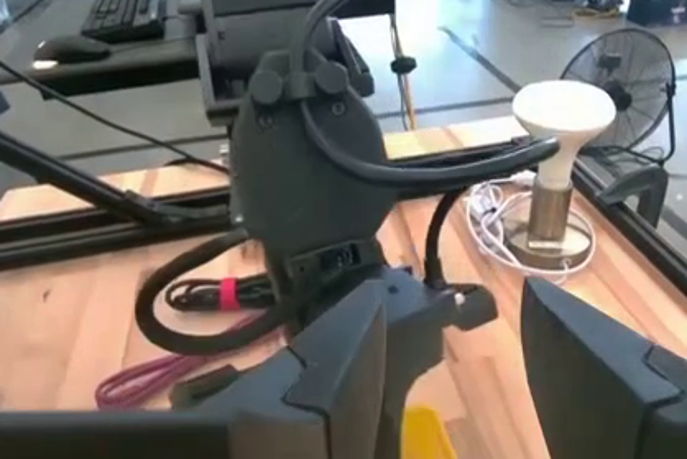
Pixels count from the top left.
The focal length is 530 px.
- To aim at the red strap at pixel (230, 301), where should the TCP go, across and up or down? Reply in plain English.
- The move is 17.8cm left and 20.3cm down.
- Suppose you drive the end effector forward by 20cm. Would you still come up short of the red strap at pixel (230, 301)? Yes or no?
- Yes.
